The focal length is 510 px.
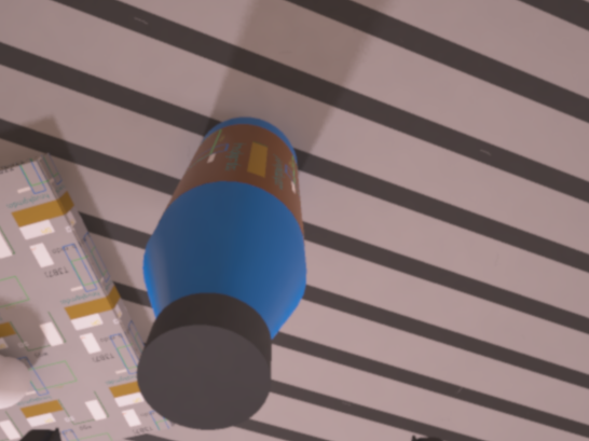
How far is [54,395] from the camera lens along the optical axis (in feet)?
0.966

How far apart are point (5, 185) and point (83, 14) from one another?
0.291 ft

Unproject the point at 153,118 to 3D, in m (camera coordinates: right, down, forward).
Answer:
(-0.067, -0.049, 0.243)

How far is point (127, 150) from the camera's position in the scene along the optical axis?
0.817 feet

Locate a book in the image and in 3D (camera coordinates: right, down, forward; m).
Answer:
[18, 304], at (-0.148, 0.045, 0.269)

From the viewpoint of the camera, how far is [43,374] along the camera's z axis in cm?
28.8

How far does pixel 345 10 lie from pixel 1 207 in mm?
187

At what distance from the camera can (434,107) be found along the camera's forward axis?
24.4cm

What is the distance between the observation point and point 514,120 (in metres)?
0.248

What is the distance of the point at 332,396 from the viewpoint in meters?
0.315

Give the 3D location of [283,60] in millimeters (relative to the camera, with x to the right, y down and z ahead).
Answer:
(-5, -72, 234)

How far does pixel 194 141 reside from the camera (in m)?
0.248

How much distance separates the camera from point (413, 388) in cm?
31.4

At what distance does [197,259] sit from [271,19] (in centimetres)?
13.9

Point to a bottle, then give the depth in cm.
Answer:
(223, 277), 12.6 cm
